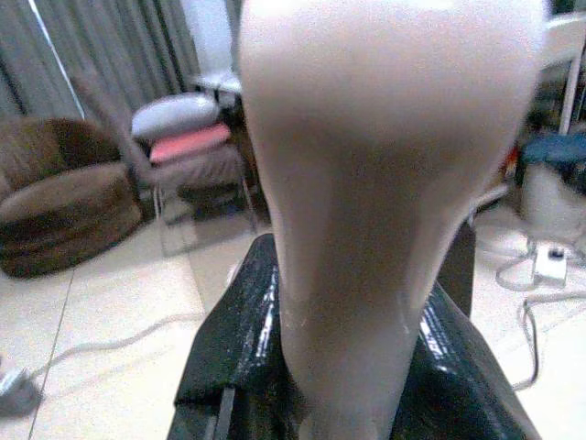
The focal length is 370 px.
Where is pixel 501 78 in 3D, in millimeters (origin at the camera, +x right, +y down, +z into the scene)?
(24, -17, 44)

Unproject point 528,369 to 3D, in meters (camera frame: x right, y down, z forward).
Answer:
(0.561, 0.357, 0.898)

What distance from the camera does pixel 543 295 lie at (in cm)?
106.4

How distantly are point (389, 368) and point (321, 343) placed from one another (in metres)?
0.011

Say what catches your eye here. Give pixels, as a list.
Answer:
- broom handle (385, 212)

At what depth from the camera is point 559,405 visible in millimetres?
825

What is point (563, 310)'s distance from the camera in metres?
1.014

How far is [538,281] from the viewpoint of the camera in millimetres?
1106

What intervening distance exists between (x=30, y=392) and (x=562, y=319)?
4.868 feet

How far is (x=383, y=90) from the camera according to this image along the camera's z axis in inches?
1.79

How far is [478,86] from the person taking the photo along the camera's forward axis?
0.142 ft

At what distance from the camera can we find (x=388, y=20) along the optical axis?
41 millimetres

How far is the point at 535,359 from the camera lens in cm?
91.3

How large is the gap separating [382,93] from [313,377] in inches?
1.65
